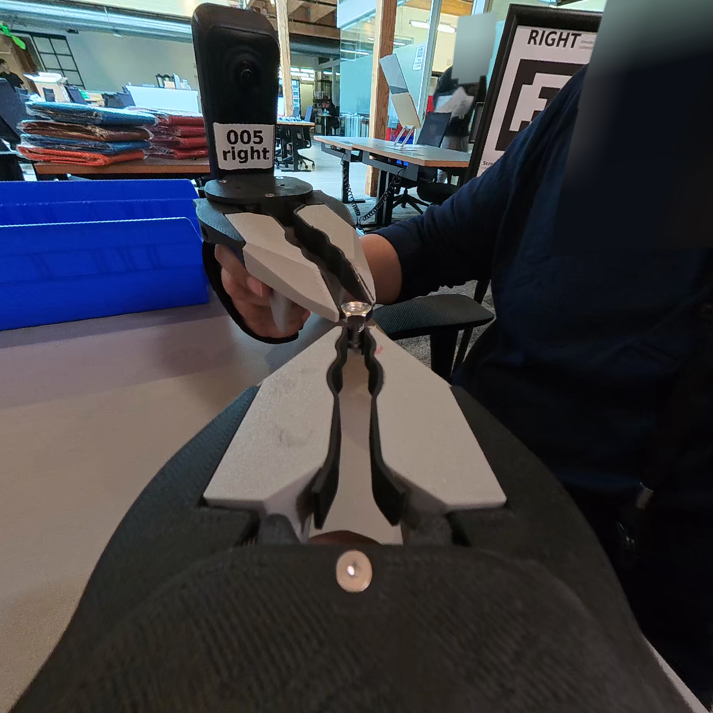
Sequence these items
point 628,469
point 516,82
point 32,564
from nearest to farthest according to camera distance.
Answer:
1. point 32,564
2. point 628,469
3. point 516,82

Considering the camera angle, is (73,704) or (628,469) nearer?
(73,704)

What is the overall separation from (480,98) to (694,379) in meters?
3.786

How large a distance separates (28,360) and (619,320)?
1.648 ft

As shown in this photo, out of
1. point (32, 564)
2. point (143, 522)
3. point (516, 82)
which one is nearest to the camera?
point (143, 522)

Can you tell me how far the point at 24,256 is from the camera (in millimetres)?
277

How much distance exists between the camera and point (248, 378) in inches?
10.96

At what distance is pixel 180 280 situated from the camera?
0.345m

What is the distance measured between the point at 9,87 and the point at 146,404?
322.3 cm

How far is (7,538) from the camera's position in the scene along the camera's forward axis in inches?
6.64

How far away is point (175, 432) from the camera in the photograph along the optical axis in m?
0.228

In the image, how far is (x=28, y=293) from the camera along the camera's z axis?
0.982 ft

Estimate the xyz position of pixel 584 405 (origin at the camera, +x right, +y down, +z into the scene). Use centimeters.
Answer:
(18.5, 4.0, 24.9)

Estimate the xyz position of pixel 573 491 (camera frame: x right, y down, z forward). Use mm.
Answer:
(171, 107, 242)

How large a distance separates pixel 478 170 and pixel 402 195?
10.219ft

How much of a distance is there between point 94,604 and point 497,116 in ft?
2.898

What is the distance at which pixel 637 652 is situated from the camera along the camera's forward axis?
4.5 cm

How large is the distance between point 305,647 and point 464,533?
33 millimetres

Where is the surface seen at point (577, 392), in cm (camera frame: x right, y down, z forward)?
(18.2, 3.0, 25.3)

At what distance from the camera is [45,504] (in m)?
0.184

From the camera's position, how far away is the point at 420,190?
8.569 ft

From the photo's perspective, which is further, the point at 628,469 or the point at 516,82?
the point at 516,82

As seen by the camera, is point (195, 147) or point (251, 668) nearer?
point (251, 668)
